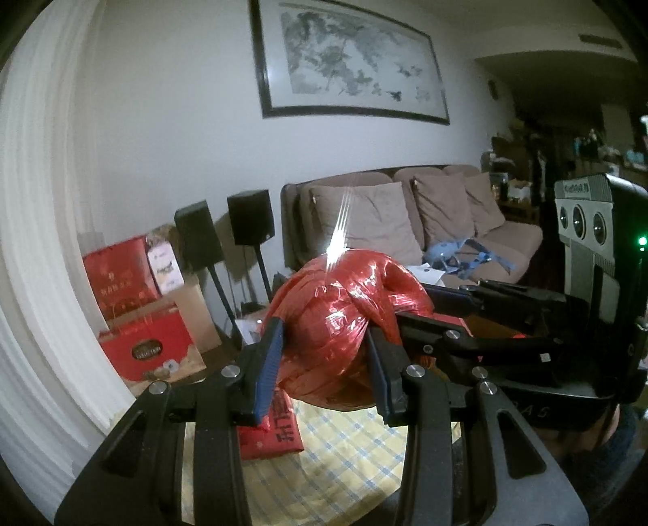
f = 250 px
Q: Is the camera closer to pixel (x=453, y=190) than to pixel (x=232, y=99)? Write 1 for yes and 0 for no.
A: 0
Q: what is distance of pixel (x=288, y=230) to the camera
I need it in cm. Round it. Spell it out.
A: One hundred twenty-eight centimetres
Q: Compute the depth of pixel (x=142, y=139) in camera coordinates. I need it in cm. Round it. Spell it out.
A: Eighty-one centimetres
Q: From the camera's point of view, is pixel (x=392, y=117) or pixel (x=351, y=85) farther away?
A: Pixel (x=392, y=117)
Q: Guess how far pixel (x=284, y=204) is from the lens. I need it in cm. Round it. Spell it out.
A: One hundred twenty-five centimetres
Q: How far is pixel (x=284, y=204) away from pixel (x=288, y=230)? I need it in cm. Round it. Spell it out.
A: Fourteen centimetres
